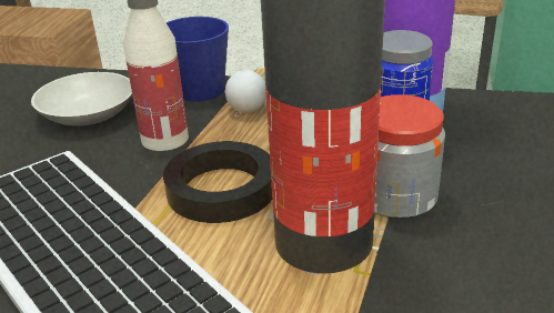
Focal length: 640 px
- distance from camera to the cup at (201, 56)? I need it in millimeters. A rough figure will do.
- approximately 779mm
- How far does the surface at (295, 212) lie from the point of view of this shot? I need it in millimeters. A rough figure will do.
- approximately 514mm
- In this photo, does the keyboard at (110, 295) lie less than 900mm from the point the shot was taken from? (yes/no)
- yes
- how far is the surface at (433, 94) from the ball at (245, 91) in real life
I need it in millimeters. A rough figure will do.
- approximately 215mm
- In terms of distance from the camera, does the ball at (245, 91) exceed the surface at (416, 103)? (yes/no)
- yes
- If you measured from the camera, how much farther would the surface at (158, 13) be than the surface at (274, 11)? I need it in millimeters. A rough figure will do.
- approximately 228mm
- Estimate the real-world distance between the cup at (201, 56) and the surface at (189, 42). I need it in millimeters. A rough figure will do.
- approximately 23mm
